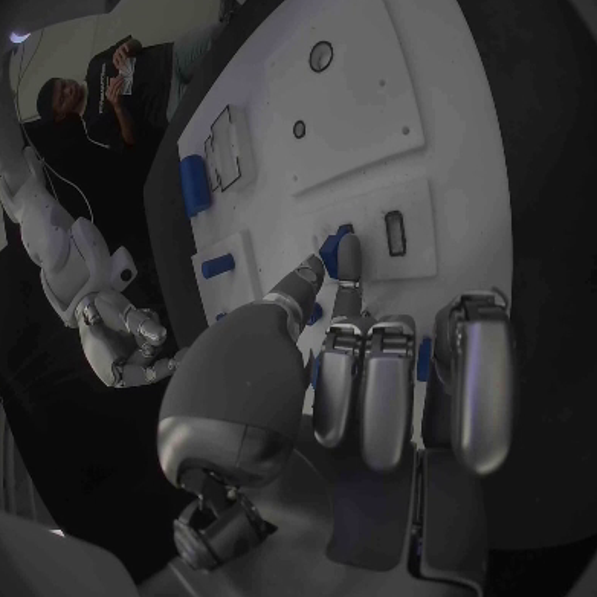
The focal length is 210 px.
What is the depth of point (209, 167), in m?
0.21
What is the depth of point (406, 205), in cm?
11.0
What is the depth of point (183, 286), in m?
0.38
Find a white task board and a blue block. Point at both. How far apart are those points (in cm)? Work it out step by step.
White task board: at (358, 112), depth: about 11.0 cm
Blue block: at (196, 185), depth: about 21.8 cm
Offset across the image: about 16.8 cm
Depth offset = 21.8 - 11.0 = 10.8 cm
Straight-line distance = sqrt(offset across the image^2 + depth offset^2) = sqrt(16.8^2 + 10.8^2) = 20.0 cm
